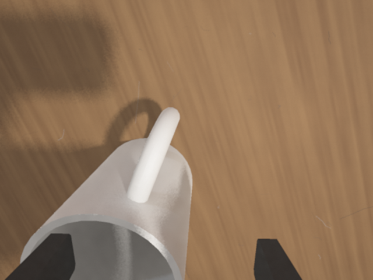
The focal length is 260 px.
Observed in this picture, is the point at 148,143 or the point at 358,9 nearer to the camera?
the point at 148,143

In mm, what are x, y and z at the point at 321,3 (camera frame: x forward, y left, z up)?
(159, -83, 84)

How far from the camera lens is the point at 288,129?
183 millimetres

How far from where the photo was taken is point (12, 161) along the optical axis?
0.20m

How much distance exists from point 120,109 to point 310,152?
5.54 inches

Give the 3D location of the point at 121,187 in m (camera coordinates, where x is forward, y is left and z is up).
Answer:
(0.118, 0.029, -0.022)

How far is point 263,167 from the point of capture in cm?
19.3

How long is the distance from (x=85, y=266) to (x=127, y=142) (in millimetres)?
84

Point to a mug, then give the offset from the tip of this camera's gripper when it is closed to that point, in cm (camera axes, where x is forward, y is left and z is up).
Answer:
[130,211], offset (0.4, 1.4, 1.4)

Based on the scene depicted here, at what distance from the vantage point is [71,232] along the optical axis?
146mm

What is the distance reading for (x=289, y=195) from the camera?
0.20 m

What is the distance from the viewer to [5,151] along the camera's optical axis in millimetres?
201

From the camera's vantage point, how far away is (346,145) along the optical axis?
18.4 cm

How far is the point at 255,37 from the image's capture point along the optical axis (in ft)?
0.55

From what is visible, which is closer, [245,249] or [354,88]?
[354,88]

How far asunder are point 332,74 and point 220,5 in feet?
0.28

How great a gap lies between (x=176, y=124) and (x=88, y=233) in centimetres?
9.5

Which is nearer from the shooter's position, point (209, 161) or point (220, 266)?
point (209, 161)
